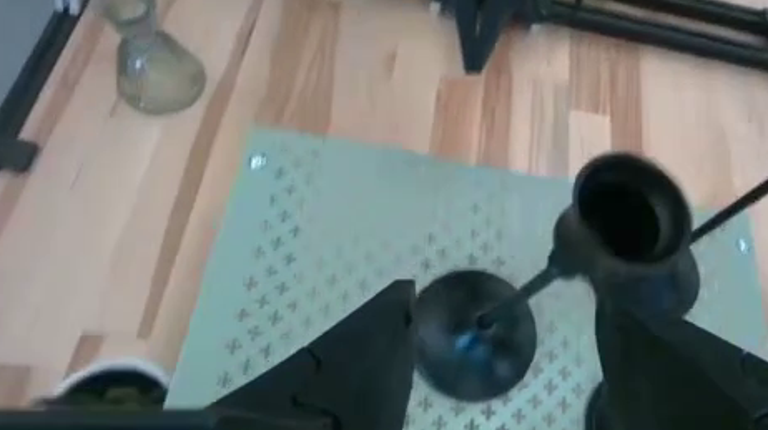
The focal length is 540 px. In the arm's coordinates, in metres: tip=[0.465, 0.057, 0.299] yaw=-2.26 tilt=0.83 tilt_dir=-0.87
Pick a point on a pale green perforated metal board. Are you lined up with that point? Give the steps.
Pale green perforated metal board: pixel (353, 216)
Where the gripper would land if it went straight down: (386, 423)
Error right in the image ≈ -0.035 m
Error up in the image ≈ 0.096 m
Image right, in the arm's axes = (cos(yaw), sin(yaw)) = (cos(-2.26), sin(-2.26)) = (-0.636, -0.772)
Image up, in the arm's axes = (-sin(yaw), cos(yaw)) = (0.772, -0.636)
Move = error right × image right + error up × image up = -0.035 × (-0.636, -0.772) + 0.096 × (0.772, -0.636) = (0.096, -0.034) m
New position = tip + move = (0.465, 0.057) + (0.096, -0.034) = (0.561, 0.023) m
Distance to move = √(0.096² + (-0.034)²) = 0.102 m
Lined up (within 0.02 m)? 0.102 ≥ 0.02, so no
